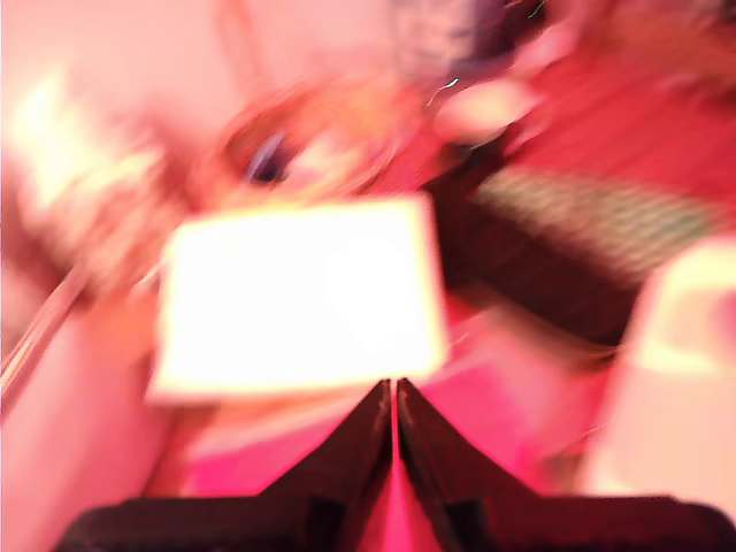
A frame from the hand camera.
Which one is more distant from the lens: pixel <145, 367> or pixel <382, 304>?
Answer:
Pixel <145, 367> lies farther out.
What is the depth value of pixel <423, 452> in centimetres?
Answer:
Around 9.3cm.
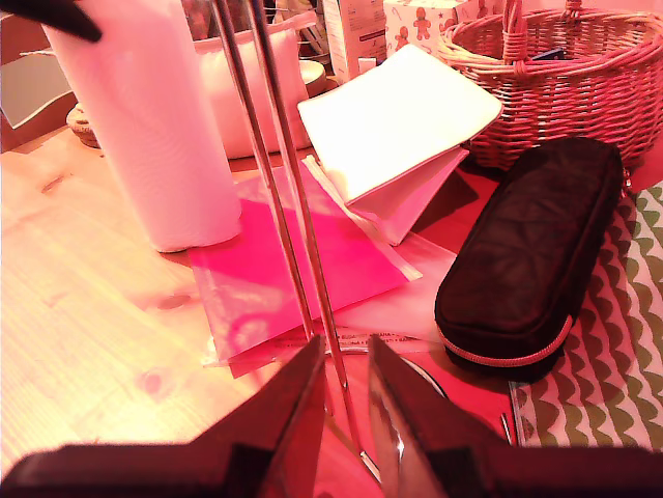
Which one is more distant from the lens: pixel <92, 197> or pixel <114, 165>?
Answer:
Pixel <92, 197> lies farther out.
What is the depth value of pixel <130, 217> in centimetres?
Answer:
Around 52.6cm.
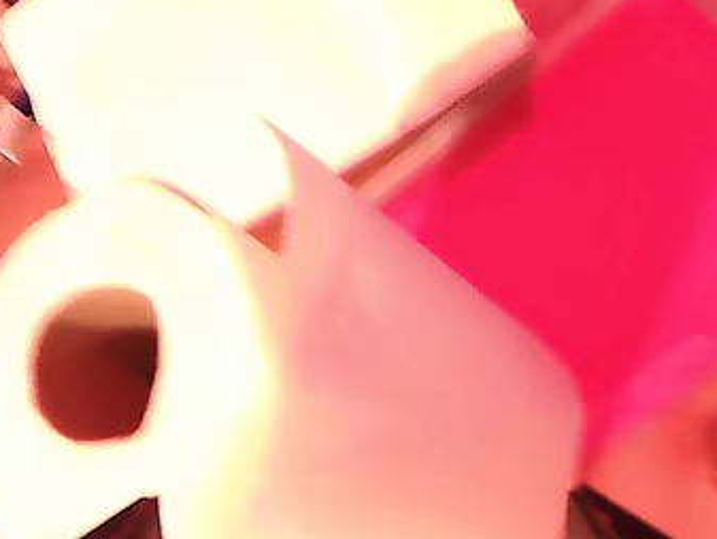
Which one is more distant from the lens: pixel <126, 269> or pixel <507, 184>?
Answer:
Pixel <507, 184> lies farther out.
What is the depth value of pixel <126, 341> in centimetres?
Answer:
Around 25.8cm.
